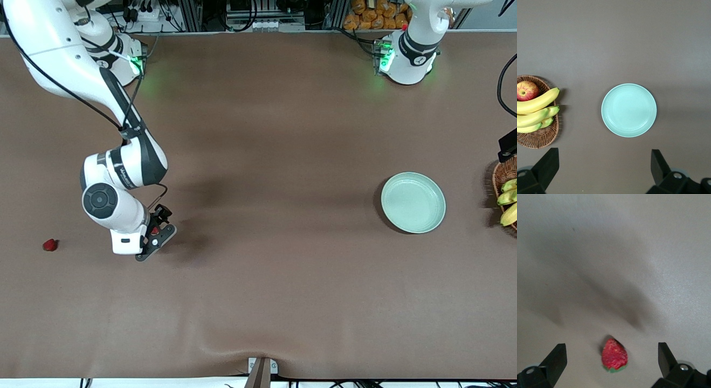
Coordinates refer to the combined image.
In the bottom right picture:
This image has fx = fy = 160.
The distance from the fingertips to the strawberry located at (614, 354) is 1.9 centimetres.
